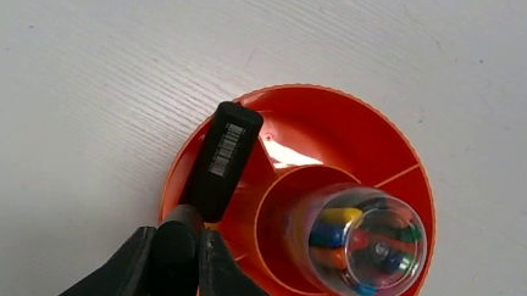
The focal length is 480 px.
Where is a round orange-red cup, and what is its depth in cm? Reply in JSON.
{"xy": [322, 138], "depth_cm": 32.4}
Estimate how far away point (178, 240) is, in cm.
12.5
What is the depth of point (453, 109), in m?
0.359
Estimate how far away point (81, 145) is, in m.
0.333
